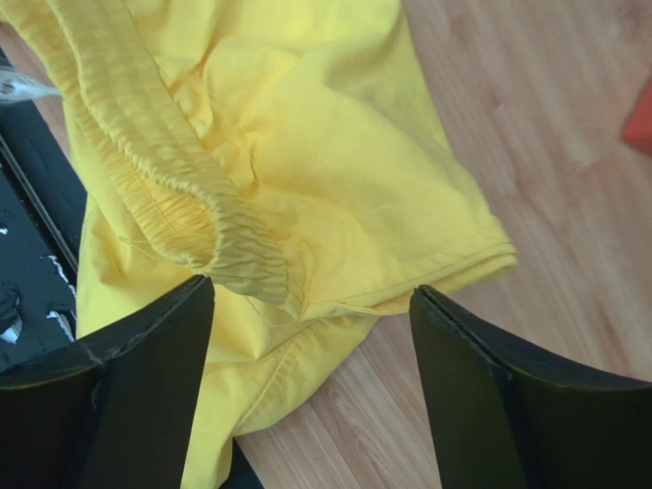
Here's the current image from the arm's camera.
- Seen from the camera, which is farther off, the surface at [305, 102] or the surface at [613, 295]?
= surface at [613, 295]
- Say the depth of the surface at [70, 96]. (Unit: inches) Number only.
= 9.1
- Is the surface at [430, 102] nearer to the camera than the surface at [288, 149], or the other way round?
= surface at [288, 149]
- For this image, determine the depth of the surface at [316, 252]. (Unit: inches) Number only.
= 8.8
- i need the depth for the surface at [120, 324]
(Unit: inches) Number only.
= 4.1
